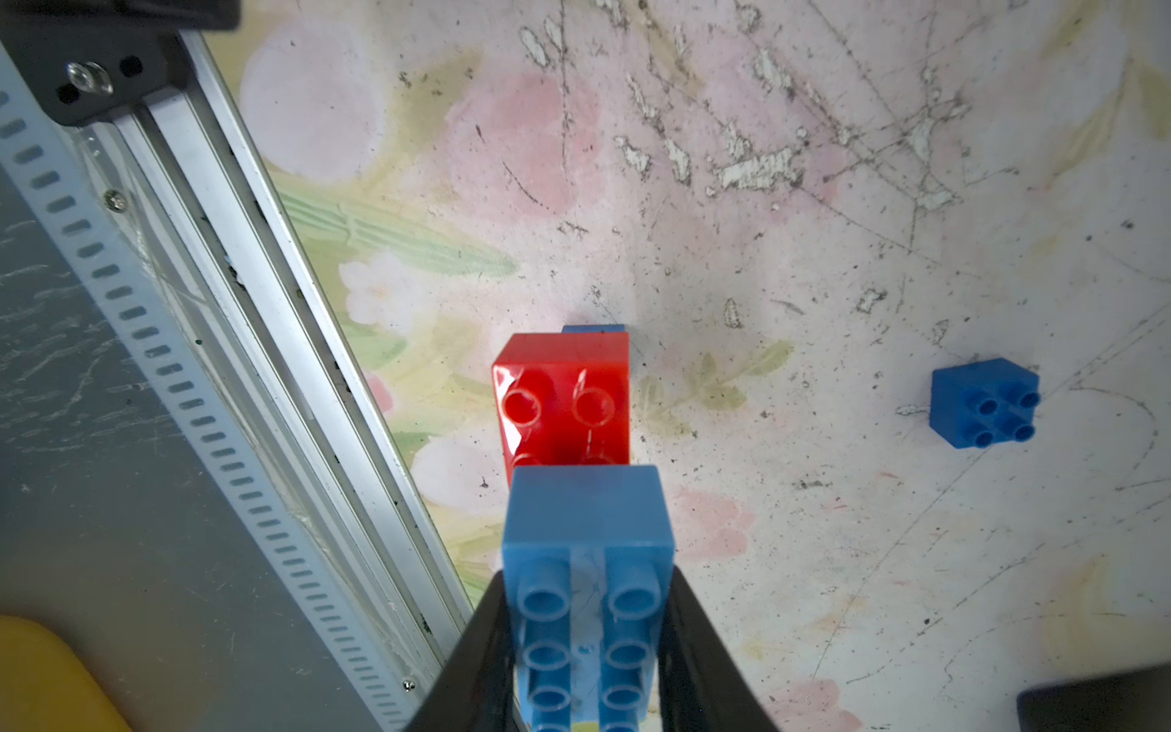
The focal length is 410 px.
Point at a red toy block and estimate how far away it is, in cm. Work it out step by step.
Location: (558, 374)
Opposite edges: (497, 409), (629, 407)
Size in pixels = sqrt((629 - 497)^2 + (409 - 407)^2) = 132 px
Real size ≈ 3.0 cm
Depth = focal length * real size / size in pixels = 410 * 3.0 / 132 = 9.3 cm
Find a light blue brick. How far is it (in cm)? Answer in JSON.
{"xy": [587, 527], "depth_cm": 7.8}
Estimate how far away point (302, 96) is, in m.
0.182
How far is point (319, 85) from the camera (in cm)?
18.0
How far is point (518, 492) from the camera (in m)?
0.085
